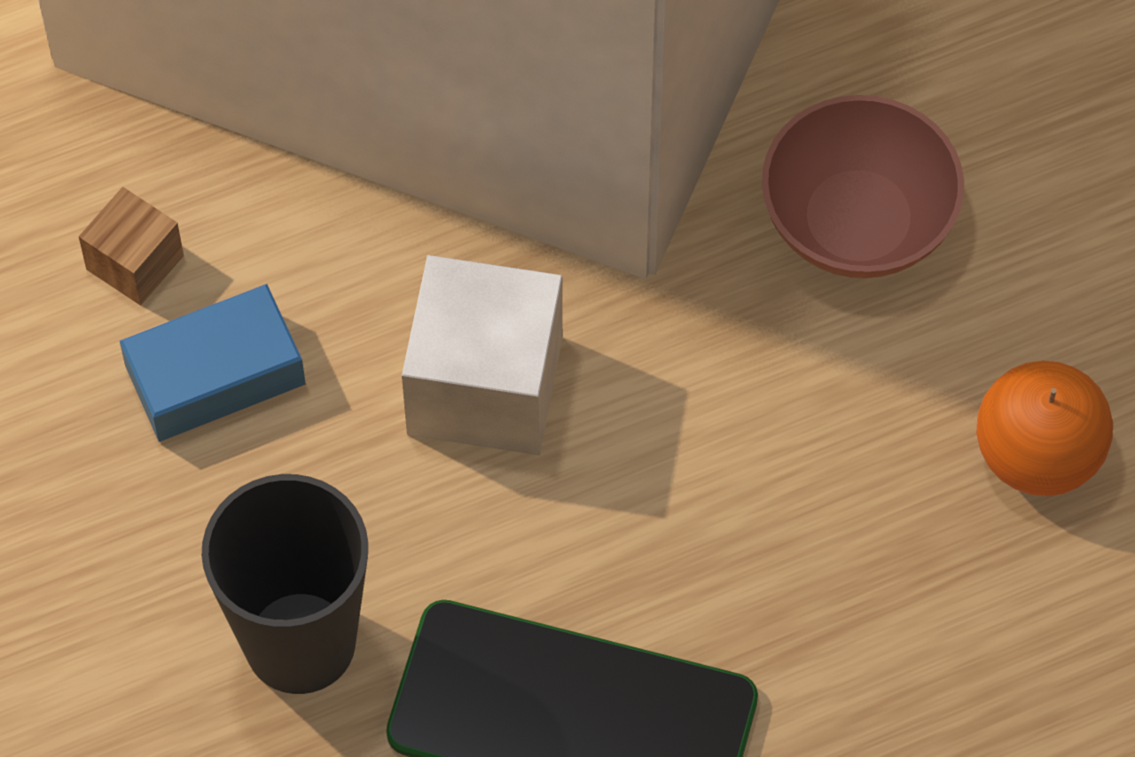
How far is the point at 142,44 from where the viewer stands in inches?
73.30

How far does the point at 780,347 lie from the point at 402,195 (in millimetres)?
194

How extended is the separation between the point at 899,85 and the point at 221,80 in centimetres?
32.4

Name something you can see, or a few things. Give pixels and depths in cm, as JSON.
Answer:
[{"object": "cup", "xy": [289, 575], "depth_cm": 177.6}, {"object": "phone", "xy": [558, 694], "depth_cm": 176.5}]

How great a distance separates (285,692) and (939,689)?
0.29 metres

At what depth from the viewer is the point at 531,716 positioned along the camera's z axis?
1760 millimetres

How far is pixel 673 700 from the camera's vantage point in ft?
5.78

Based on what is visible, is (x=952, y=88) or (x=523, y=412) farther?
(x=952, y=88)

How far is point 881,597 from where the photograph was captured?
1.79m

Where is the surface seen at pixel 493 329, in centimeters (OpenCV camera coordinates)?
(-3.3, -2.2, 178.5)

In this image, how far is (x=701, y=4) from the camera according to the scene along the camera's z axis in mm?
1735

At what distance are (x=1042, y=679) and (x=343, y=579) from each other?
12.33 inches

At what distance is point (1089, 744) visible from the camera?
1.76m

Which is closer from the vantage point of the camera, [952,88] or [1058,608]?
[1058,608]

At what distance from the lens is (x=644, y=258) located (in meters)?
1.85

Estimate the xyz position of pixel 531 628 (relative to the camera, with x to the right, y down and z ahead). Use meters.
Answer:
(-0.016, 0.111, 1.779)

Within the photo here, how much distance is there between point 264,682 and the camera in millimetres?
1775
